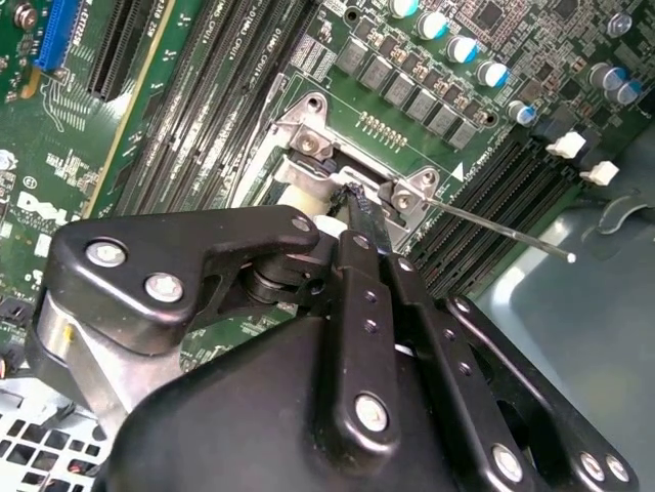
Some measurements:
Input: I need the actual distance from the point at (628,169) to the point at (30,195), not the on-screen one.
[A] 248 millimeters [B] 1041 millimeters [C] 2135 millimeters [D] 508 millimeters
Output: A
Input: I need the actual distance from the point at (55,462) to the point at (381,238), not the on-screen one.
[A] 155 millimeters [B] 244 millimeters
Output: B
Input: I need the actual distance from the point at (121,110) to the point at (623,339), not the on-screen one.
[A] 341 millimeters [B] 199 millimeters [C] 117 millimeters
Output: B
Input: I need to know: is the point at (628,169) over 70 millimeters from the camera?
[A] No [B] Yes
Output: B
Input: Checking: how far is the point at (623,339) from my camera right now?
[A] 139 millimeters [B] 283 millimeters
Output: A
Input: What depth would a depth sensor at the camera report for the point at (30,195)?
[A] 167 millimeters [B] 268 millimeters
Output: A
Input: Report the depth value at the point at (121,110).
[A] 152 millimeters [B] 332 millimeters [C] 69 millimeters [D] 32 millimeters
Output: A
Input: For this image, determine the depth of the point at (381,238).
[A] 28 millimeters [B] 48 millimeters [C] 83 millimeters [D] 144 millimeters
Output: D
